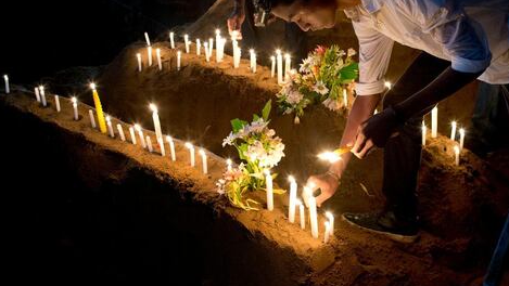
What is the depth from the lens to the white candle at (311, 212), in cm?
323.8
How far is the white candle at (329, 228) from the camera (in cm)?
328.9
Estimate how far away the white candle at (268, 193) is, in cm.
353.1
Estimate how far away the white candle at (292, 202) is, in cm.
340.5
